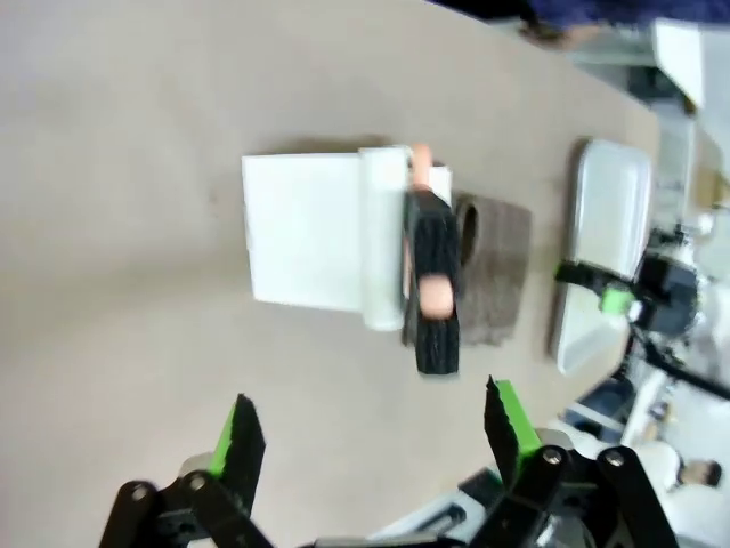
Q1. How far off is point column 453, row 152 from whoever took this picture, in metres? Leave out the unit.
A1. 0.368

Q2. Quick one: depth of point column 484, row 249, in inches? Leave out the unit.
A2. 15.8

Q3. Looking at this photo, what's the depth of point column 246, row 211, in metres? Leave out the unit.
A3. 0.270

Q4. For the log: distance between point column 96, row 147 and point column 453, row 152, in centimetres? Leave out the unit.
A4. 29.9

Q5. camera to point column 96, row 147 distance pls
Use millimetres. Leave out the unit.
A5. 199

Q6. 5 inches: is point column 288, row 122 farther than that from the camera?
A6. yep

